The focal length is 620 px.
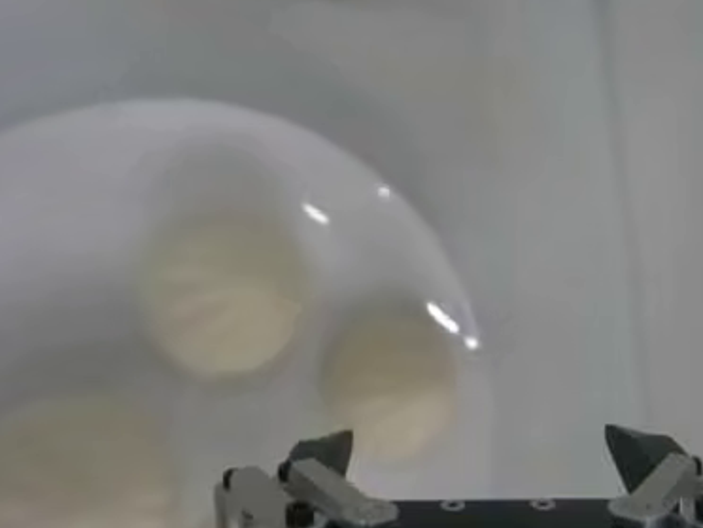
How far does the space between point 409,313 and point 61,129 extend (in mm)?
195

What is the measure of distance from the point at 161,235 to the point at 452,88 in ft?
0.77

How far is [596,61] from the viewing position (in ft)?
1.76

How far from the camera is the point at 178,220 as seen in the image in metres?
0.32

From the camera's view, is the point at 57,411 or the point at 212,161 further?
the point at 212,161

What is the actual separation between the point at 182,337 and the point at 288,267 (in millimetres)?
66

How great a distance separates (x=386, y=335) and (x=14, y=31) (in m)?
0.23

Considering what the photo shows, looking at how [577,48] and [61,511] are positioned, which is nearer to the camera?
[61,511]

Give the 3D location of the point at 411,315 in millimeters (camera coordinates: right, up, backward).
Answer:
(36, -31, -371)

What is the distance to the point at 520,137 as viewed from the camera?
46.8cm

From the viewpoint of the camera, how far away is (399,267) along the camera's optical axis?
36.9 centimetres

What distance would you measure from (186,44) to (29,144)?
0.10 metres

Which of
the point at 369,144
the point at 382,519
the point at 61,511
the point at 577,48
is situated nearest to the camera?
the point at 382,519

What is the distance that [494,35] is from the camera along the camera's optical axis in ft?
1.56

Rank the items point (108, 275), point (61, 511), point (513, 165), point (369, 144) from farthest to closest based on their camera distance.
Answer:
point (513, 165)
point (369, 144)
point (108, 275)
point (61, 511)

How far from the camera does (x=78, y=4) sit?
0.33 metres

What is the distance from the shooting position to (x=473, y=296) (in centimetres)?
41.5

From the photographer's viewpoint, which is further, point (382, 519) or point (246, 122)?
point (246, 122)

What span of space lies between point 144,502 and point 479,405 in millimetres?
195

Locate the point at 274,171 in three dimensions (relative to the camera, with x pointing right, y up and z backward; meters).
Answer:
(-0.038, 0.048, -0.337)

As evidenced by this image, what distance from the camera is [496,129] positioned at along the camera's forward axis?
0.46 metres

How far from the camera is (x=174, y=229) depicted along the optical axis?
12.43 inches

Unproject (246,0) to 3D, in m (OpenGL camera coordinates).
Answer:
(-0.057, 0.147, -0.371)
